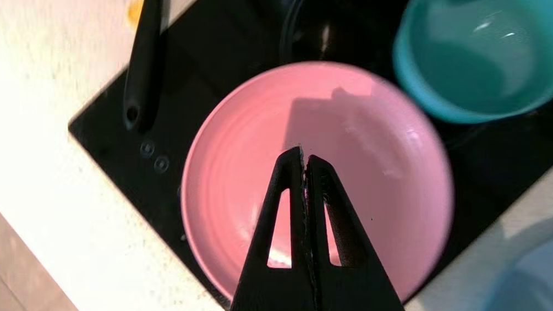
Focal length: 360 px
Looking at this photo, what's the depth of the black handle at (x=144, y=56), in millimetres? Digits only.
Answer:
304
How far does the camera sit from the pink plate at (x=353, y=137), in millimetres? Digits only.
Answer:
286
Give me the range from the camera to the teal bowl at (x=486, y=50). [millimetres] Digits only.
Answer:
288
Give the 3D distance separating the black handle at (x=144, y=56) and the point at (x=334, y=127). [millimetres] Digits only.
Answer:
169
